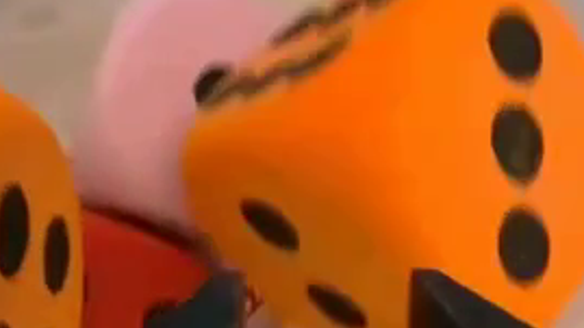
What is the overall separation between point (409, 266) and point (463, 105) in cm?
3.4

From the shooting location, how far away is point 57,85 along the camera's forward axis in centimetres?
28.0

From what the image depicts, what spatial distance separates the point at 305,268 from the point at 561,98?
2.72 inches

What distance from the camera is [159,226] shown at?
21.0 centimetres

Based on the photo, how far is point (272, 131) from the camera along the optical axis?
146 millimetres

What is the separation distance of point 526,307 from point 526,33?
0.060 m

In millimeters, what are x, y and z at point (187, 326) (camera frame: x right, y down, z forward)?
(-13, 19, 83)

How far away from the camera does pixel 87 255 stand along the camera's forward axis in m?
0.196

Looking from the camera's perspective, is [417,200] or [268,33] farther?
[268,33]

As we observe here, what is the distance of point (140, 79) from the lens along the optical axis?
0.209 m

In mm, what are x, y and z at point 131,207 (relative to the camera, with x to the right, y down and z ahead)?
(-48, 13, 205)

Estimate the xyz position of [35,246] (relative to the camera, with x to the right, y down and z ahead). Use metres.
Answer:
(-0.059, 0.019, 0.157)

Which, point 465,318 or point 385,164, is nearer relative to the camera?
point 465,318

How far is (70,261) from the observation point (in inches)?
7.06

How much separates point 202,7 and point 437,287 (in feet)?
0.485

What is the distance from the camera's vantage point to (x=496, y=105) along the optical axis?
0.149 metres

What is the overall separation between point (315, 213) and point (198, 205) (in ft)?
0.137

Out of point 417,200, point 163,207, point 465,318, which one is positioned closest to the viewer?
point 465,318

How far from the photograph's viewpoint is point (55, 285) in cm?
17.0

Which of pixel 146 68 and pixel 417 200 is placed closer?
pixel 417 200

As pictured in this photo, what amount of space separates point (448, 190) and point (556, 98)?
40mm

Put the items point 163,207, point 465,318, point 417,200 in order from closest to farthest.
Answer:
1. point 465,318
2. point 417,200
3. point 163,207

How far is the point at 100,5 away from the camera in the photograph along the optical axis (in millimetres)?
297
